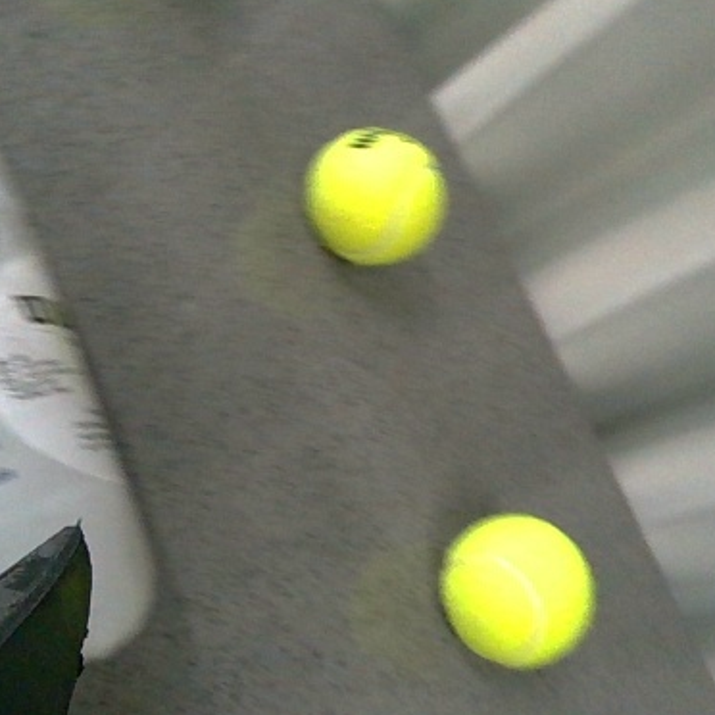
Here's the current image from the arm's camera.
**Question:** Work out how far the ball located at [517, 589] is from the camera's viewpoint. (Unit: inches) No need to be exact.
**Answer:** 13 inches

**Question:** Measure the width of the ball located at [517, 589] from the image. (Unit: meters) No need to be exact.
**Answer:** 0.07 meters

